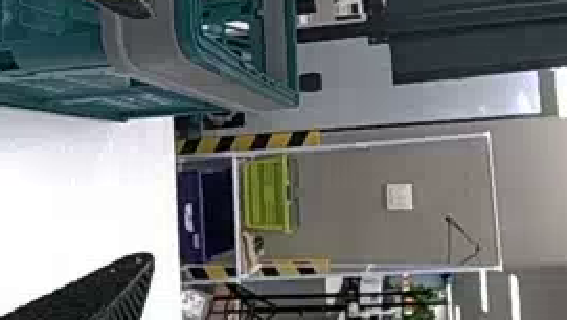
Report the point-to-point distance between pixel (243, 13) and the crate seen at (137, 40). Tell me briefly.
344 mm
Can you tell how far pixel (549, 143) is from the camera? Answer in a sentence.
That's 1982 mm.
Work out whether the crate seen at (137, 40) or pixel (444, 1) is the more distant one. Answer in a sentence.
I'd go with pixel (444, 1).
Compare the depth of pixel (243, 13) and pixel (513, 291). Which is farther? Answer in a sentence.
Pixel (513, 291) is further.
how far behind pixel (105, 70), depth-wise, is pixel (471, 149)? Tell me briefly.
Close to 1763 mm.
Measure how far pixel (549, 143) and pixel (126, 59) are from each other. Tell me briefly.
Looks like 2154 mm.
